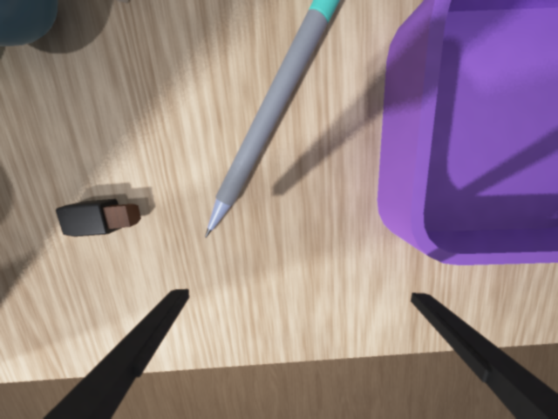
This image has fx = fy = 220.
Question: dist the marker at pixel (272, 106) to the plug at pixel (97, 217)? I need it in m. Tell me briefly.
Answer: Roughly 0.113 metres.

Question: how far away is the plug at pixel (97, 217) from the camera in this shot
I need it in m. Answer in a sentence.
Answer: The plug at pixel (97, 217) sits about 0.124 metres away.

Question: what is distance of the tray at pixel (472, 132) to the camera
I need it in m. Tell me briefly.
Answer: 0.125 metres from the camera.

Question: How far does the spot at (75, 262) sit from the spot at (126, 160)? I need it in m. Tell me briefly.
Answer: Best guess: 0.078 metres.

